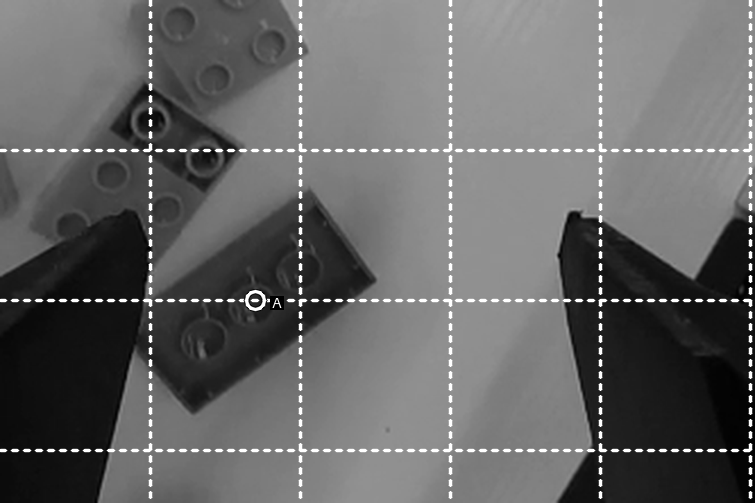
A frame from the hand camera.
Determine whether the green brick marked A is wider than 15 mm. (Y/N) Y.
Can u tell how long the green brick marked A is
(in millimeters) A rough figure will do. 64 mm.
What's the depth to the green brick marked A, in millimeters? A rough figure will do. 247 mm.
